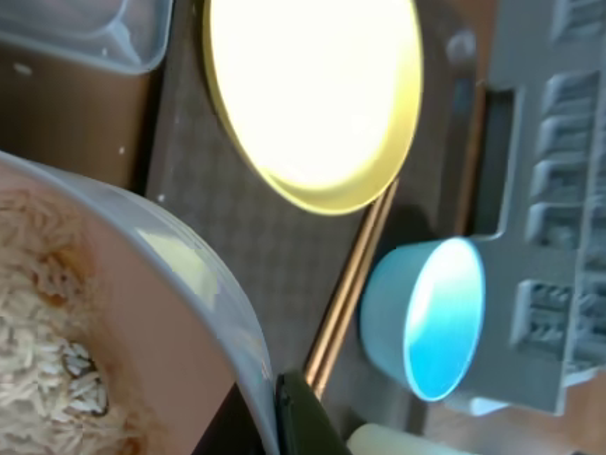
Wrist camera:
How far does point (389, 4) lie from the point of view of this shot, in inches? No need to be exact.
About 12 in from the camera.
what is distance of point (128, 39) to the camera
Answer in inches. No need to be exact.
Point (128, 39) sits about 8 in away.
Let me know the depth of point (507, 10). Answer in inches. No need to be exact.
Approximately 19 in.
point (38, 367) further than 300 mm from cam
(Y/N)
N
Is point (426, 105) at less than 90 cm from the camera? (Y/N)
Y
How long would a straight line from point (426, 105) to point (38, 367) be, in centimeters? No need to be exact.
35 cm
